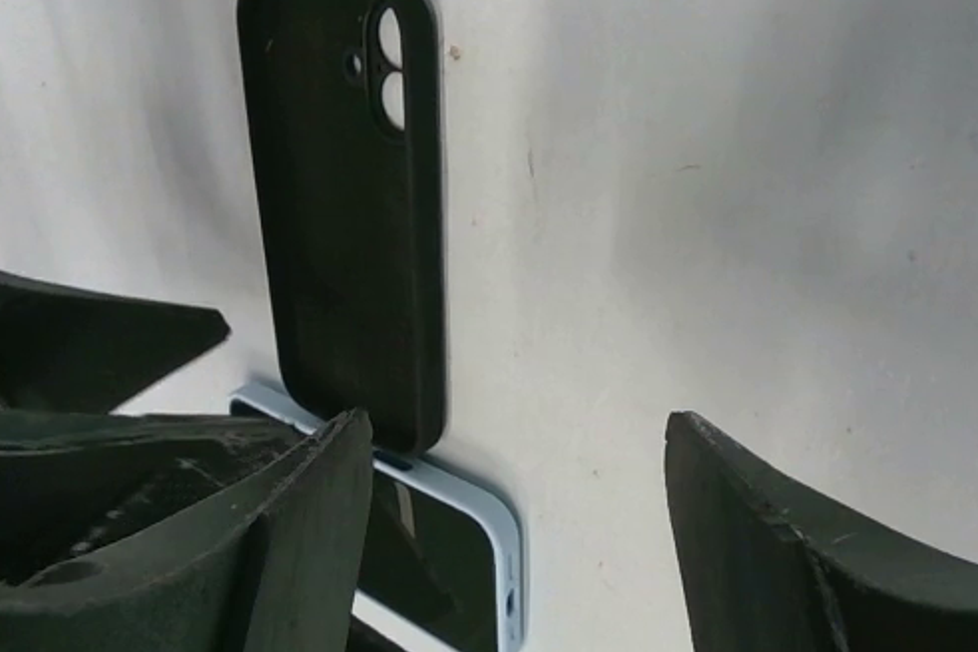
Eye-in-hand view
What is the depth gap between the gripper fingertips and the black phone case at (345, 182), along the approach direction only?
4 inches
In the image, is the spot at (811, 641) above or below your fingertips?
below
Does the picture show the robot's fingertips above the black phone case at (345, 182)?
no
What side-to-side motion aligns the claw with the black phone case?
2 inches to the left
